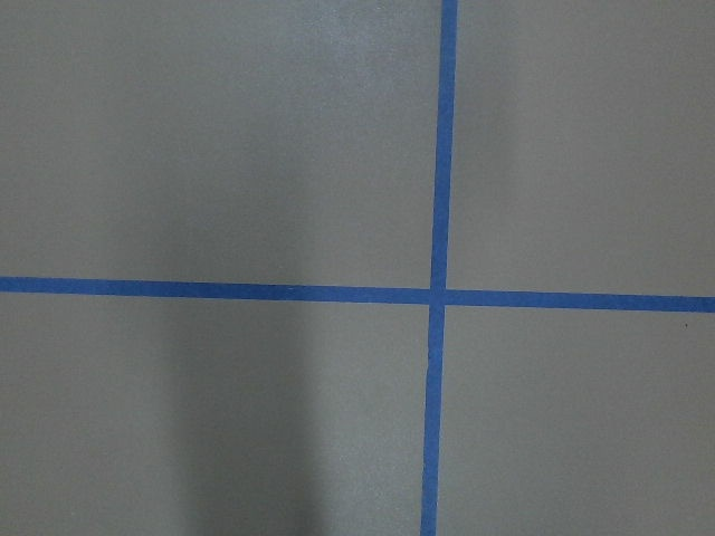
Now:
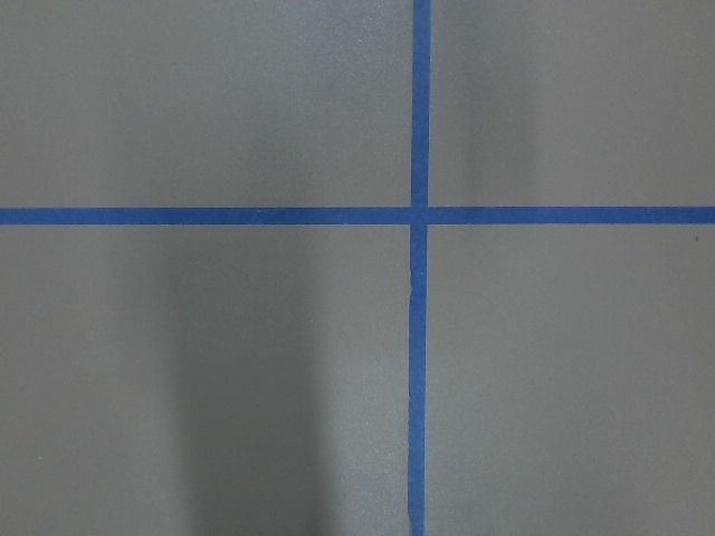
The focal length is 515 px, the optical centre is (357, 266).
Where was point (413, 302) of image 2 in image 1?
[430, 375]
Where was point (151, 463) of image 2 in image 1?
[179, 520]
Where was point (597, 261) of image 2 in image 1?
[597, 343]
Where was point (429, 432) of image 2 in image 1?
[441, 496]
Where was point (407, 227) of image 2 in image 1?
[426, 307]
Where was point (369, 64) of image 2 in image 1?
[396, 159]
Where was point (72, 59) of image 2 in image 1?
[123, 144]
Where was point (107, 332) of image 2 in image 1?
[144, 395]
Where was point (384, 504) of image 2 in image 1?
out of view
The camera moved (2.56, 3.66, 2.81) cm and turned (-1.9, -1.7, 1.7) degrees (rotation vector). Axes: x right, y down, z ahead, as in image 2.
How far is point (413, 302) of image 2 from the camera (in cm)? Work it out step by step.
Match in image 1: (430, 375)
Lens distortion: small
With the camera's turn undone = (430, 375) rotated by (1.9, 1.7, -1.7) degrees = (448, 355)
Shift in y = 355 - 302 = 53 px
Pixels from centre = 355 - 266 = 89 px
Depth = (focal length * move down - pixels from centre * move ahead) / shift = (515 * 3.66 - 89 * 2.81) / 53 = (1884.9 - 250.09) / 53 = 1634.81 / 53 = 30.8 cm
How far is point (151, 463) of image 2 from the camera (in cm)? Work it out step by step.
Match in image 1: (179, 520)
Lens distortion: small
With the camera's turn undone = (179, 520) rotated by (1.9, 1.7, -1.7) degrees = (206, 502)
Shift in x = 206 - 151 = 55 px
Pixels from centre = 206 - 357 = -151 px
Depth = (focal length * move right - pixels from centre * move ahead) / shift = (515 * 2.56 - (-151) * 2.81) / 55 = (1318.4 - (-424.31)) / 55 = 1742.71 / 55 = 31.7 cm
